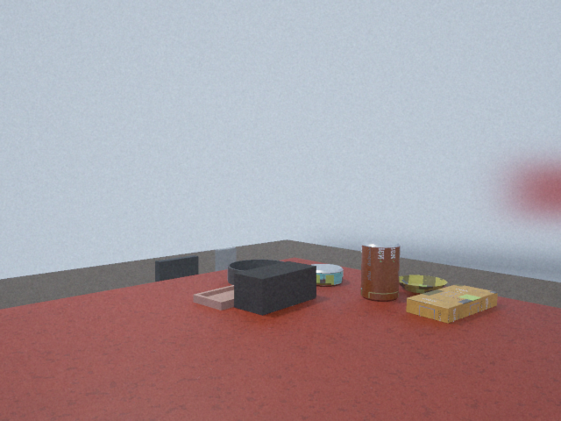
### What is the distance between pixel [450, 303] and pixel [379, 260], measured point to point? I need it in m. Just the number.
0.156

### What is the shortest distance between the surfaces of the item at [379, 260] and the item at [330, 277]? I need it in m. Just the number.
0.077

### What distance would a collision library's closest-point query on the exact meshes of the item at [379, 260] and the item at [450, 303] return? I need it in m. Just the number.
0.058

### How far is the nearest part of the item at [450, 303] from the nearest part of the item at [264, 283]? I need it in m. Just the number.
0.178

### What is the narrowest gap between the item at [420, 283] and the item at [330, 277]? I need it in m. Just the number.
0.114

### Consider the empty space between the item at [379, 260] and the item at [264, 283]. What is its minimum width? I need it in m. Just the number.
0.090

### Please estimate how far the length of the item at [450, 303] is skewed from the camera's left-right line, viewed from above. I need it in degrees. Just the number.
40

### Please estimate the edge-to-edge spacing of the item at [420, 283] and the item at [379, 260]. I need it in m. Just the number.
0.031

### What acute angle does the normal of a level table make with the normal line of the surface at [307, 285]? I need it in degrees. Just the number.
90

